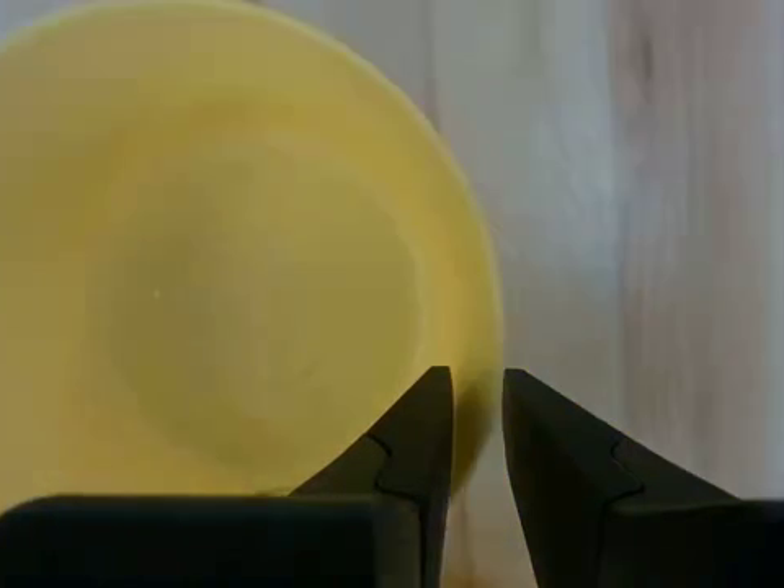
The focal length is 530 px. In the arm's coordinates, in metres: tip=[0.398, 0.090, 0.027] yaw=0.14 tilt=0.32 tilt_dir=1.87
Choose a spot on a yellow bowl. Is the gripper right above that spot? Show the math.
Yellow bowl: pixel (198, 263)
Where the gripper would land: (477, 362)
Gap right in the picture ≈ -0.074 m
Gap up in the picture ≈ 0.026 m
Picture right, in the arm's axes = (cos(yaw), sin(yaw)) = (cos(0.14), sin(0.14)) = (0.990, 0.140)
Picture up, in the arm's axes = (-sin(yaw), cos(yaw)) = (-0.140, 0.990)
Move = gap right × picture right + gap up × picture up = -0.074 × (0.990, 0.140) + 0.026 × (-0.140, 0.990) = (-0.077, 0.015) m
Goal = tip + move = (0.398, 0.090) + (-0.077, 0.015) = (0.321, 0.105) m
Distance to move = √((-0.077)² + 0.015²) = 0.078 m
Lined up (within 0.02 m)? 0.078 ≥ 0.02, so no
